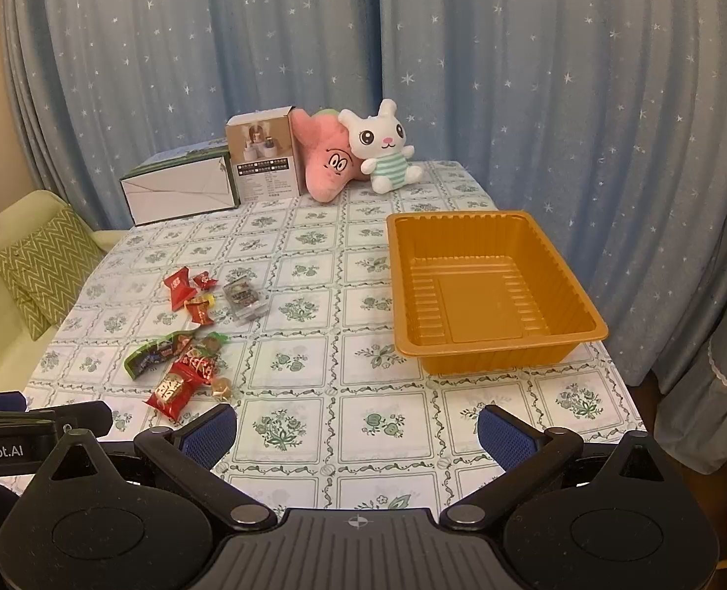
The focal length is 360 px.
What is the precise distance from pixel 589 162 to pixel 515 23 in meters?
0.407

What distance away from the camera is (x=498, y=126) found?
33.40 inches

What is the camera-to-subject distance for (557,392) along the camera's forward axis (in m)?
0.334

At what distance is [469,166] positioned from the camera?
92.8 cm

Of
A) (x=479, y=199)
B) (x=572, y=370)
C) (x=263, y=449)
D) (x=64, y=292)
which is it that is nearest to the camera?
(x=263, y=449)

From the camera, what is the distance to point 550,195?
904 millimetres

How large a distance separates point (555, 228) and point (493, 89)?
1.389 ft

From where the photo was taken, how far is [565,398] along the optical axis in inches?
12.91

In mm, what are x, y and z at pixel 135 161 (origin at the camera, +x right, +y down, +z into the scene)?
(-828, -505, 1108)

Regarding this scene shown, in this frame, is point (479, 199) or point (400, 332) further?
point (479, 199)

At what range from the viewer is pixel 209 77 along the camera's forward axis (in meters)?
0.879

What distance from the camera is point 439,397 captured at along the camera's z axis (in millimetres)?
348

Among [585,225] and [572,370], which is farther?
[585,225]

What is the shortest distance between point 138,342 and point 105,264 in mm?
314

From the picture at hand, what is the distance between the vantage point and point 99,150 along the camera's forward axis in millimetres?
1091

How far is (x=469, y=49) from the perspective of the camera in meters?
0.737

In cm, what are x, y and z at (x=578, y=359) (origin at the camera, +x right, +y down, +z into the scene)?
(24.4, 6.9, 36.4)

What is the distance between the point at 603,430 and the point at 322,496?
27.4 centimetres

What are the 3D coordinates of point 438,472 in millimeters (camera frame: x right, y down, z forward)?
(65, 150, 286)

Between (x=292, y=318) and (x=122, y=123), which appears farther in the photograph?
(x=122, y=123)

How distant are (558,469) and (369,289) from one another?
42.6 centimetres

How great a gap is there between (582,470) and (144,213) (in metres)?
0.890

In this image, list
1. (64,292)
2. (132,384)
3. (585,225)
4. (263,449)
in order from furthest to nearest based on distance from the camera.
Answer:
(64,292) > (585,225) > (132,384) > (263,449)
